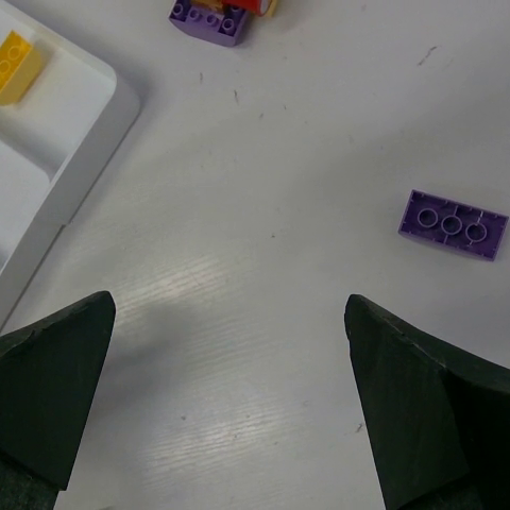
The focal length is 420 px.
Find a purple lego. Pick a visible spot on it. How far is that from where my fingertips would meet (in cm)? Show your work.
Where the fingertips would meet: at (227, 304), depth: about 14.9 cm
Purple lego: at (444, 222), depth: about 28.7 cm
Forward = object depth - fingertip depth = 28.7 - 14.9 = 13.8 cm
Right of the fingertips: about 14.5 cm
Down from the fingertips: about -3.9 cm
Distance = sqrt(forward^2 + right^2 + down^2) = sqrt(13.8^2 + 14.5^2 + (-3.9)^2) = 20.4 cm
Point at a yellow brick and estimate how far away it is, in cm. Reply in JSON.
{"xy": [11, 73], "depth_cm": 37.0}
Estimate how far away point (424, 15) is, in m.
0.32
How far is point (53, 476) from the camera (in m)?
0.11
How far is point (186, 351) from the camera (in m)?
0.34
